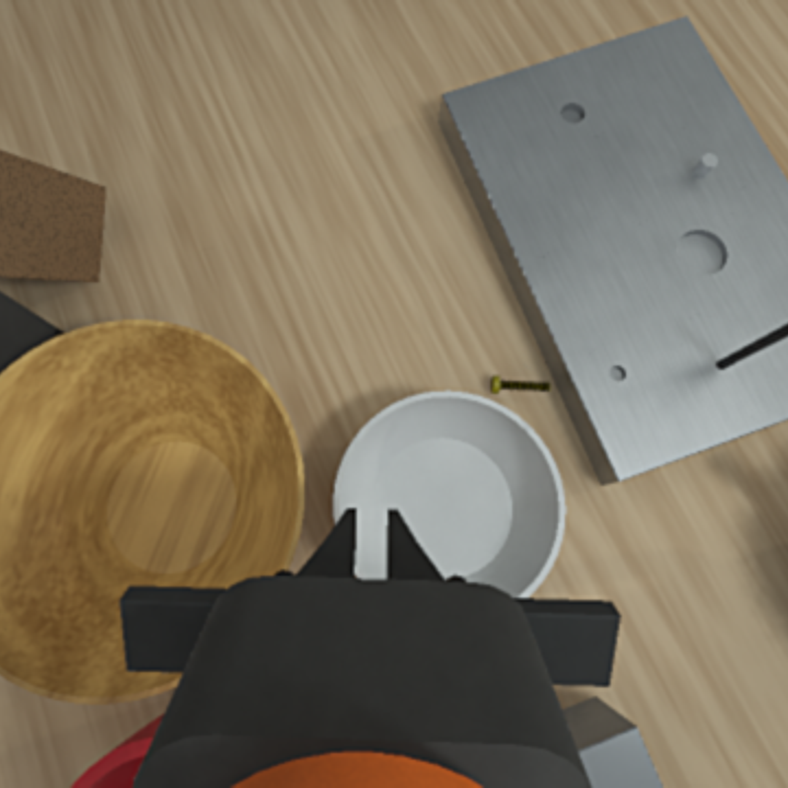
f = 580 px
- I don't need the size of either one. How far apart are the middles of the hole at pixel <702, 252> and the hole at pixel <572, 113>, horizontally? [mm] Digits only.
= 97
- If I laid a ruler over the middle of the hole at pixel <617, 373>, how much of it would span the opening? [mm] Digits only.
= 8
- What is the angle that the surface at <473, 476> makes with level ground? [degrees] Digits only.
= 0
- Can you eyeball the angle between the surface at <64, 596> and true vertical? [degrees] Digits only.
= 35
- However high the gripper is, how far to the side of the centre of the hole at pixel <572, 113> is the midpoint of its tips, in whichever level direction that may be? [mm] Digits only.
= 234
